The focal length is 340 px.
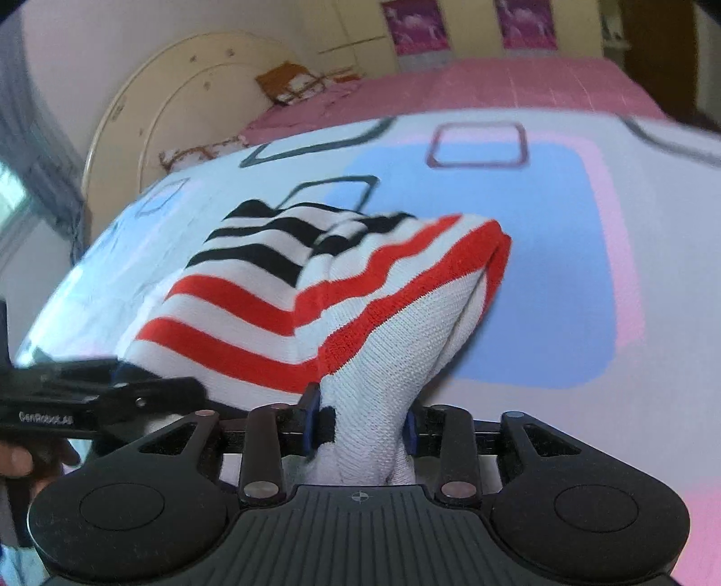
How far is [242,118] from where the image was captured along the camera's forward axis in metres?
1.34

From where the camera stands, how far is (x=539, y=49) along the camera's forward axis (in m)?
1.41

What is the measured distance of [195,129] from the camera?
1.12m

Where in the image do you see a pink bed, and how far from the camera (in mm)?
(496,86), 949 mm

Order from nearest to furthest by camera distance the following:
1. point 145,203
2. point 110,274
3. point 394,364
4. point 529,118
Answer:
point 394,364
point 529,118
point 110,274
point 145,203

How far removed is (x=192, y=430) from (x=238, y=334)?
93mm

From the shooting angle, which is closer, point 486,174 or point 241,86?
point 486,174

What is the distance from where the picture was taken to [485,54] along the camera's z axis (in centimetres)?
157.9

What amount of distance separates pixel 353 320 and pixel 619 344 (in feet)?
0.45

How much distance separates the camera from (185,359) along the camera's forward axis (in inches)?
5.85

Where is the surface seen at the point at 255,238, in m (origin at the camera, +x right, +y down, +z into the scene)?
(-0.065, -0.046, 0.196)

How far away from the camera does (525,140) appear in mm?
272

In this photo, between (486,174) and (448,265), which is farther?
(486,174)

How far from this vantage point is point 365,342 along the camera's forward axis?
11.6 centimetres

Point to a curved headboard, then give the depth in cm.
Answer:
[171,113], 100.2 cm

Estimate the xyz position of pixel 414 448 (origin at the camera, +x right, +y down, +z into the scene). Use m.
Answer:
(0.015, 0.039, 0.091)

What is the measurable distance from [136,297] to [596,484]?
392 millimetres

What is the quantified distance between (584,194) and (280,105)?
174.0 centimetres

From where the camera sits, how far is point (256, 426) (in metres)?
0.08

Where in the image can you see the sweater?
[316,289]
